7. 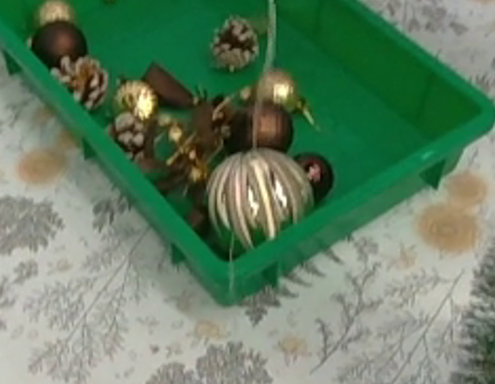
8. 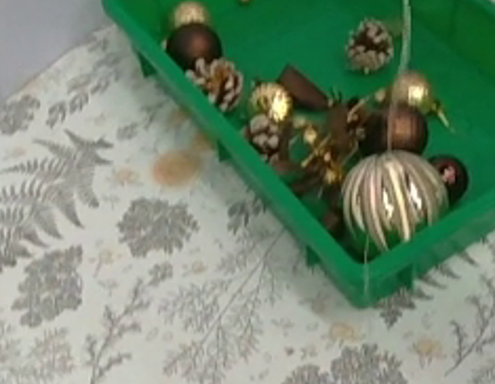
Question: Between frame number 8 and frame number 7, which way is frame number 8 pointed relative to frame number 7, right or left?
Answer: left

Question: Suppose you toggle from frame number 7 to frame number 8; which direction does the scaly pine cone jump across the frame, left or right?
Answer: right

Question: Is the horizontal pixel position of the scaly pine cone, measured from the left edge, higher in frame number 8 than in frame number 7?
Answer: yes

